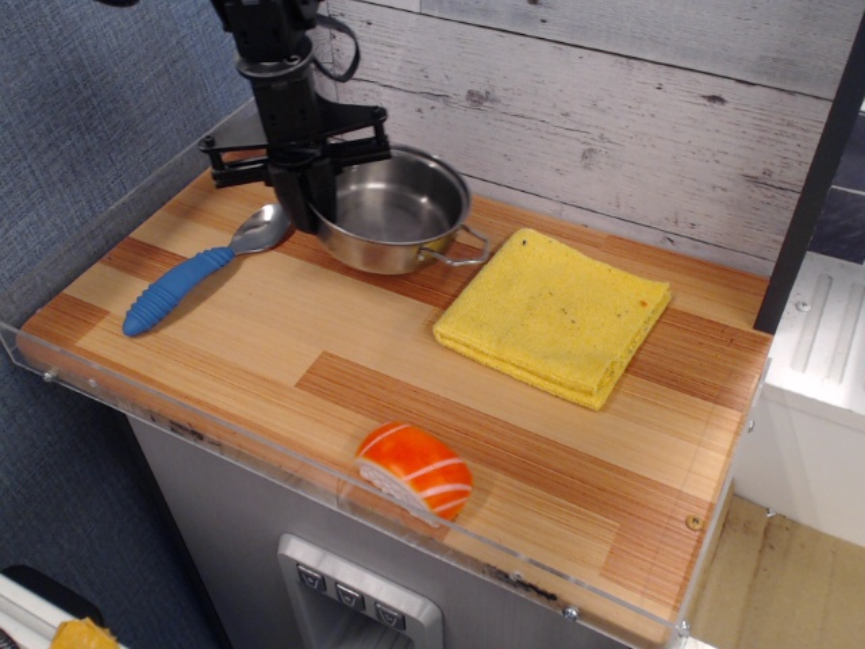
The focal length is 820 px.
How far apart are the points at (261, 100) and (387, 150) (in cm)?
7.7
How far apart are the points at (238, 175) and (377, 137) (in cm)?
8.0
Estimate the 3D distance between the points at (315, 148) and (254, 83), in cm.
6.0
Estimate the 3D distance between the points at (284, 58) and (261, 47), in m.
0.01
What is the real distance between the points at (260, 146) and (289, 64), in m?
0.05
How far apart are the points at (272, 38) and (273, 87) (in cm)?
2.7
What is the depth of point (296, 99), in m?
0.42
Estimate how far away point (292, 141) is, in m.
0.44
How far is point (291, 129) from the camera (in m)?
0.43
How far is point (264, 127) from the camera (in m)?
0.45
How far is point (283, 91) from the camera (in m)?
0.42
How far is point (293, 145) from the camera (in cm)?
43.9
